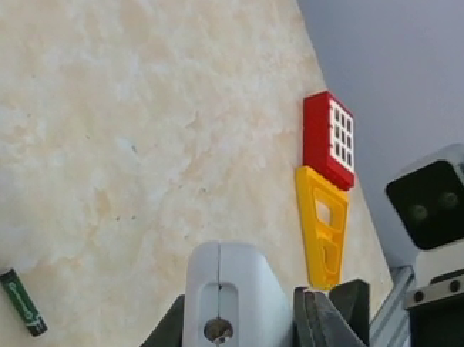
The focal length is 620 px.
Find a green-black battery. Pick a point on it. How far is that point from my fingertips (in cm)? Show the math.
Where the fingertips would meet: at (254, 307), depth ≈ 14.9 cm
Green-black battery: at (7, 276), depth ≈ 35.6 cm
Ahead = object depth - fingertip depth = 35.6 - 14.9 = 20.7 cm
Right of the fingertips ≈ -14.3 cm
Down from the fingertips ≈ 0.9 cm
Distance = sqrt(ahead^2 + right^2 + down^2) = sqrt(20.7^2 + (-14.3)^2 + 0.9^2) = 25.2 cm
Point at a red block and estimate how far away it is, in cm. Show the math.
Location: (326, 117)
Opposite edges: (327, 91), (329, 179)
Size in the image = sqrt((329 - 327)^2 + (179 - 91)^2) = 88 px
Real size ≈ 10.3 cm
Depth = focal length * real size / size in the image = 620 * 10.3 / 88 = 72.6 cm
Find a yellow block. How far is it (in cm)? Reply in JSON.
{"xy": [322, 199], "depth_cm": 69.2}
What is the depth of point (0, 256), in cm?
35.9
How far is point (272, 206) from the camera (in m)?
0.617
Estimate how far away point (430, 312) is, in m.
0.295
